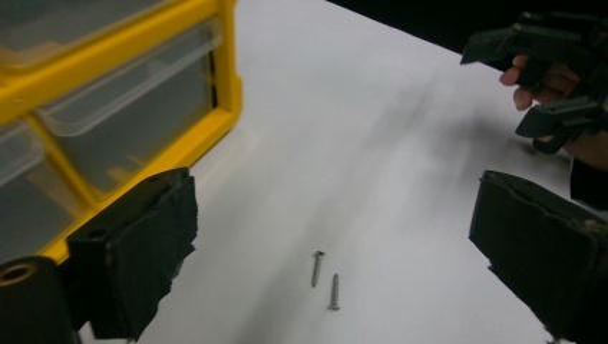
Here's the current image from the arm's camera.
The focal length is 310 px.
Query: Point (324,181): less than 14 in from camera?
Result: Yes
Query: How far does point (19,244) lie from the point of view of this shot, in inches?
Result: 6.1 in
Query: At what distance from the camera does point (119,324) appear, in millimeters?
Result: 62 mm
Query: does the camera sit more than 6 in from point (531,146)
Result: Yes
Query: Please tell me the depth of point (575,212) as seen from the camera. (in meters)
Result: 0.067 m
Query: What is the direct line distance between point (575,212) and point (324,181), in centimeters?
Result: 19.7 cm
